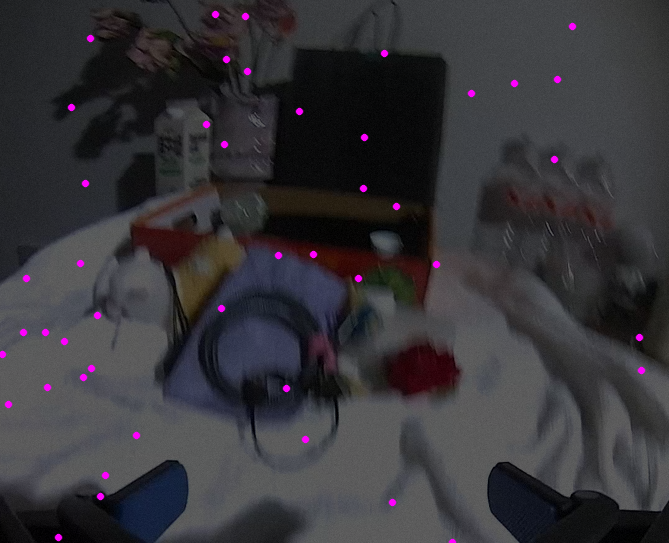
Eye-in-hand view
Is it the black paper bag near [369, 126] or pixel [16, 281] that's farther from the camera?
black paper bag near [369, 126]
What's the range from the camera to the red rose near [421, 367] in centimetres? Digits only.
31.8
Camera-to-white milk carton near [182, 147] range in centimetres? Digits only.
72.9
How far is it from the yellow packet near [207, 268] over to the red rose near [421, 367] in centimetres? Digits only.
20.8
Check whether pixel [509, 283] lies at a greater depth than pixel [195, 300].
yes
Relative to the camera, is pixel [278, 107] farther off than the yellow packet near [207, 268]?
yes
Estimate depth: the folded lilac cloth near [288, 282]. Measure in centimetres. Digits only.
35.4
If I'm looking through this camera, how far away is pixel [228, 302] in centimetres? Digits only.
33.8
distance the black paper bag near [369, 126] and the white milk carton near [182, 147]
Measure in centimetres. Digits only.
30.6
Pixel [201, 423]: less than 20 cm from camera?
no
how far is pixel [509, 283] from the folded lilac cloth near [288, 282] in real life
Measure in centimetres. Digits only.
28.1
